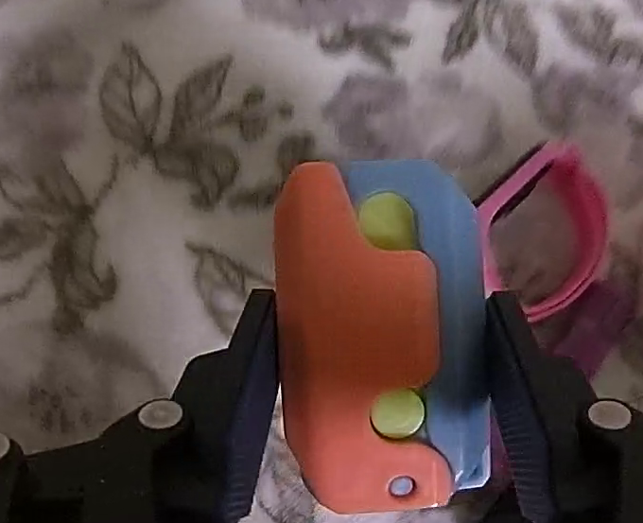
Prompt: What's the depth of pixel (x=92, y=164) in this frame?
Response: Approx. 20.8 centimetres

Prompt: What's the depth of pixel (x=235, y=348) in this frame?
Response: Approx. 9.9 centimetres

Prompt: What's the depth of pixel (x=321, y=117) in this frame?
Response: Approx. 21.3 centimetres

Prompt: What's the depth of pixel (x=385, y=54) in this frame?
Response: Approx. 21.9 centimetres

Prompt: What's the depth of pixel (x=304, y=351) in this frame?
Response: Approx. 10.5 centimetres

